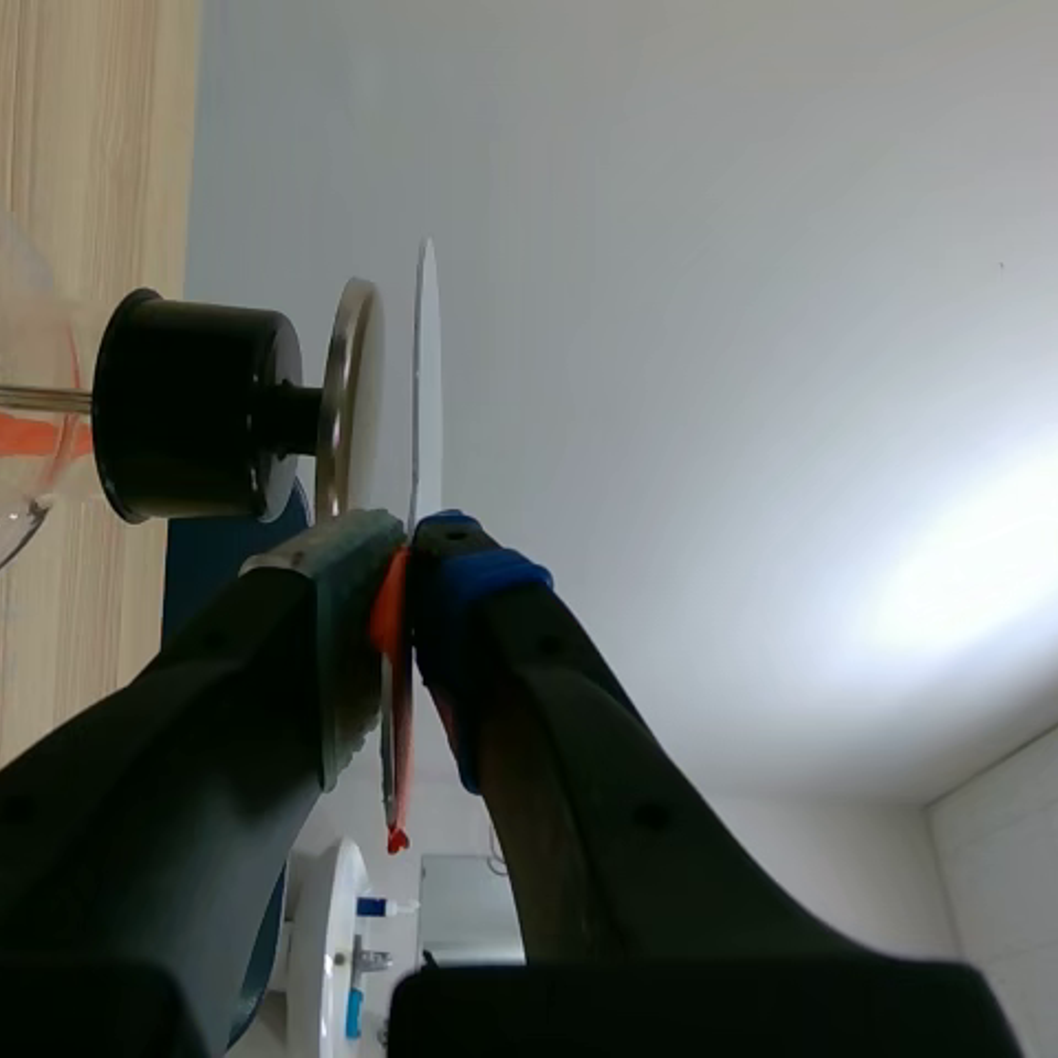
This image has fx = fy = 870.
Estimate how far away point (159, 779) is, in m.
0.070
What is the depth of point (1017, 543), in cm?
157.3
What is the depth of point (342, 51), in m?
0.901
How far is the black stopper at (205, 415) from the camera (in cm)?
14.2
